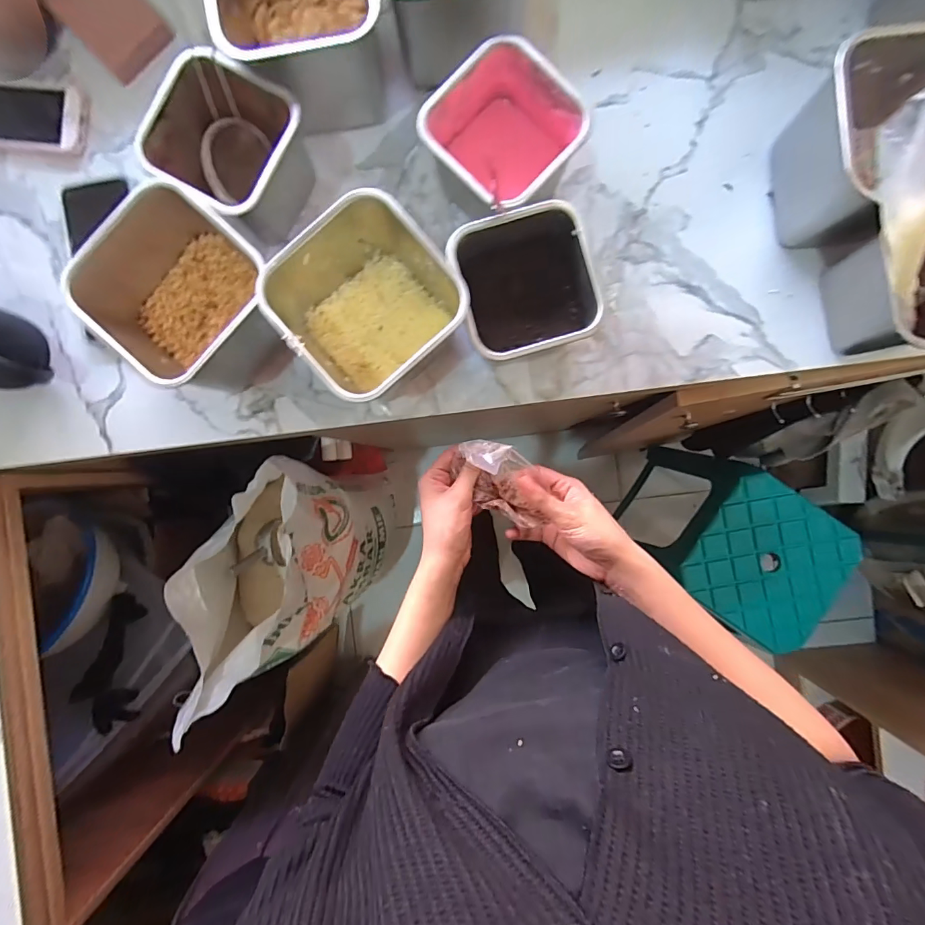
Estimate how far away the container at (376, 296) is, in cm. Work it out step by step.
Endpoints: (296, 354), (427, 237)
Actual size ≈ 16.2 cm
Size in the image = √((427 - 296)² + (354 - 237)²) = 176 px
Focal length ≈ 450 px
Distance = focal length × actual size / size in the image = 450 × 16.2 / 176 = 41.4 cm
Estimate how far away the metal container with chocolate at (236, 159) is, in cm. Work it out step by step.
Endpoints: (156, 93), (311, 192)
Actual size ≈ 17.4 cm
Size in the image = √((311 - 156)² + (192 - 93)²) = 184 px
Distance = focal length × actual size / size in the image = 450 × 17.4 / 184 = 42.6 cm
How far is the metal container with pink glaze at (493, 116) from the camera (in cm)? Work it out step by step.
Endpoints: (562, 76), (446, 192)
Actual size ≈ 15.3 cm
Size in the image = √((562 - 446)² + (192 - 76)²) = 164 px
Distance = focal length × actual size / size in the image = 450 × 15.3 / 164 = 42.0 cm
